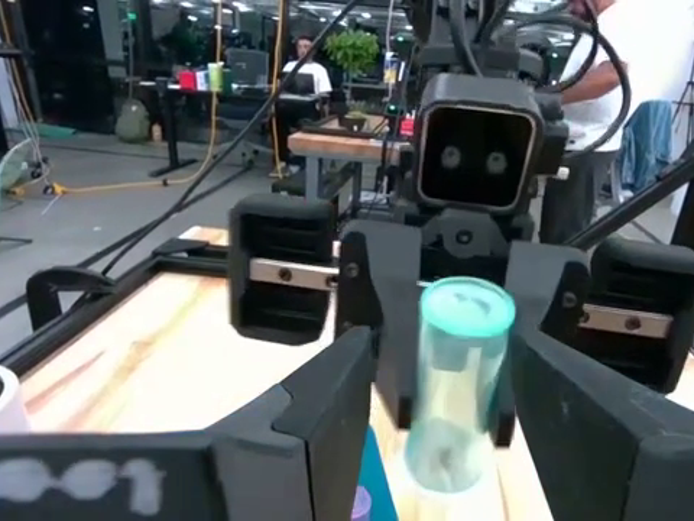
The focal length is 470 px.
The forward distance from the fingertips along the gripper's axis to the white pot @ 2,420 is 15.8cm.
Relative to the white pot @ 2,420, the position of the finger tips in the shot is higher.
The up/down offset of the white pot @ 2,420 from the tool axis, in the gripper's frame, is 14.8cm down.
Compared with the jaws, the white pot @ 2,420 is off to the left.
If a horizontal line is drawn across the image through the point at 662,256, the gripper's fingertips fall below it.
